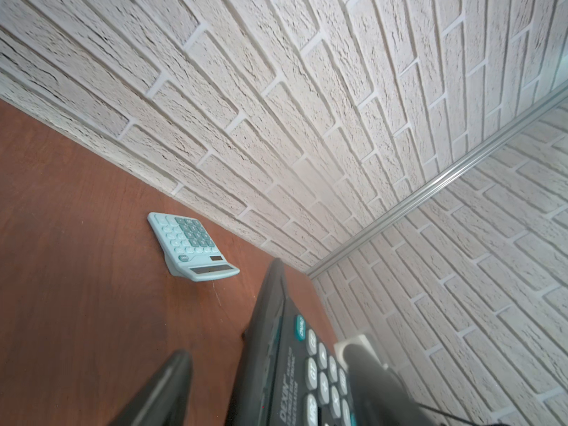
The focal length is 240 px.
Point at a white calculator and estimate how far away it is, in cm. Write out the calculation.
Position in the image: (195, 259)
Edge pixels: (156, 212), (211, 279)
Apparent size = sqrt((211 - 156)^2 + (279 - 212)^2) = 87 px
Real size: about 14.8 cm
Depth = focal length * real size / apparent size = 240 * 14.8 / 87 = 40.8 cm
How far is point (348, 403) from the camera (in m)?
0.161
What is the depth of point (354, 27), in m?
0.423
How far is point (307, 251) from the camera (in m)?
0.824
